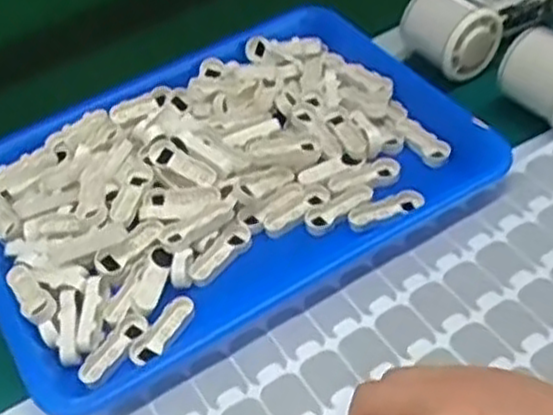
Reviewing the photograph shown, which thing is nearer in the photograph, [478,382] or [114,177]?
[478,382]

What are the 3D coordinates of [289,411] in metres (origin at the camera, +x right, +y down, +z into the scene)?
(0.007, 0.112, 0.407)

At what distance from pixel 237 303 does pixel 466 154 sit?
189 millimetres

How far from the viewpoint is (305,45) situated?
606 mm

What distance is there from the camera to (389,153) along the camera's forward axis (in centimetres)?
52.9

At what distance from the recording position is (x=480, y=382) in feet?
1.089

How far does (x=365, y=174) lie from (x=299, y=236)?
0.068 metres

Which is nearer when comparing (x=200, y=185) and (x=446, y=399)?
(x=446, y=399)

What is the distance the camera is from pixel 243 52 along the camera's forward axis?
62.1 centimetres

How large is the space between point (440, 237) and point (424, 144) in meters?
0.085

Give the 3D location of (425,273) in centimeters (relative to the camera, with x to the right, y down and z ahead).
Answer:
(9.2, 4.1, 45.9)

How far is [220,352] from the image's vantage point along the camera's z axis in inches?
17.23

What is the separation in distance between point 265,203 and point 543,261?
18.1cm

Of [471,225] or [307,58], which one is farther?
[307,58]

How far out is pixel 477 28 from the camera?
557 mm

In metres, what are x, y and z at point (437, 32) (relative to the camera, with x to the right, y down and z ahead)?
(0.121, -0.131, 0.567)

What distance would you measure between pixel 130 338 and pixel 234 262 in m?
0.081

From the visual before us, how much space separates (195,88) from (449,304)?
0.250 meters

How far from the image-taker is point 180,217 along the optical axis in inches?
19.26

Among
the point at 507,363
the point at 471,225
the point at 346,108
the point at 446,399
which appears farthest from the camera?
the point at 346,108

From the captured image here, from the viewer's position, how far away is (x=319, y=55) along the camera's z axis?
2.029 ft

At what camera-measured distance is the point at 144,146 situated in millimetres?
537

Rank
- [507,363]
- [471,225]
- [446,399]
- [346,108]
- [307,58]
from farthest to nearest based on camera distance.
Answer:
1. [307,58]
2. [346,108]
3. [471,225]
4. [507,363]
5. [446,399]
